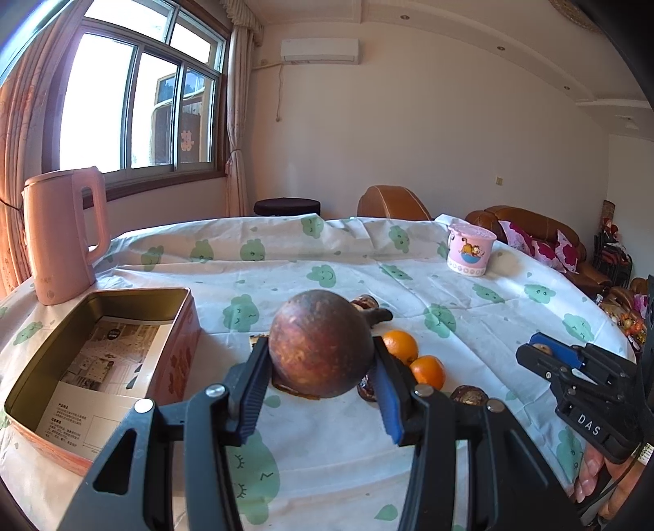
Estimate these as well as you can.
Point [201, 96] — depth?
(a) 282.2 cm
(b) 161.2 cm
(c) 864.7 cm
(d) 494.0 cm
(b)
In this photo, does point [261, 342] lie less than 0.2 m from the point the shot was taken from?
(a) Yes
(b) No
(a)
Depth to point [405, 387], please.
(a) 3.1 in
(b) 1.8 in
(a)
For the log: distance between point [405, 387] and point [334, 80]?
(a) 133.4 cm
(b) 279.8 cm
(b)
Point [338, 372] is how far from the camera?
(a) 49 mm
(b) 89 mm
(b)
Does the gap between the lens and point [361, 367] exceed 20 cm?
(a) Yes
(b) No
(b)
